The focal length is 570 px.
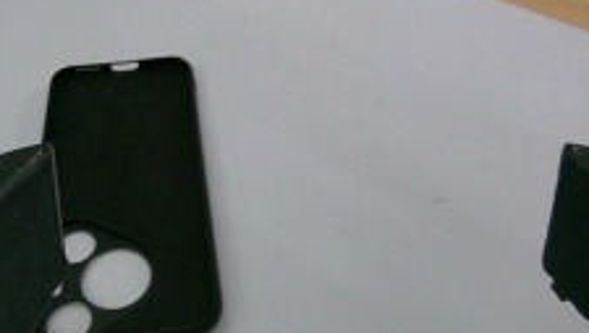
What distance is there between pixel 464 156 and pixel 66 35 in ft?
0.799

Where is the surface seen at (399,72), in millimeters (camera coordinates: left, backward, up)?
(-60, -331, 55)

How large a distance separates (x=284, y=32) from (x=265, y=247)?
155mm

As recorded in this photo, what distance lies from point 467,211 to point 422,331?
2.58 inches

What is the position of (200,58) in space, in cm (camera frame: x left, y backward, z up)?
(5.6, -33.1, 6.4)

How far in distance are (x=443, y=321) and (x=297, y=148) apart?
107 millimetres

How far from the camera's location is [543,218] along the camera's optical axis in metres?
0.269

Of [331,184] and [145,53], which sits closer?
[331,184]

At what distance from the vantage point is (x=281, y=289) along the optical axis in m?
0.238

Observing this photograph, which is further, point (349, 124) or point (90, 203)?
point (349, 124)

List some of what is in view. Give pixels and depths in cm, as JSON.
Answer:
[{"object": "case", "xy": [126, 174], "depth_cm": 27.2}]

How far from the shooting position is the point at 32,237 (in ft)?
0.268

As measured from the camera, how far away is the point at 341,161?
28.5 cm

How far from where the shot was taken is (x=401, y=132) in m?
0.300

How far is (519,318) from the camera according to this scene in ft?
0.777

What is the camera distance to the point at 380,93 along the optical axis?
0.319 meters

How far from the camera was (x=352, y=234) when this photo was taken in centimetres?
25.8

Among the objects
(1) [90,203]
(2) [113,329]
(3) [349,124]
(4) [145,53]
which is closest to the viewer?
(2) [113,329]
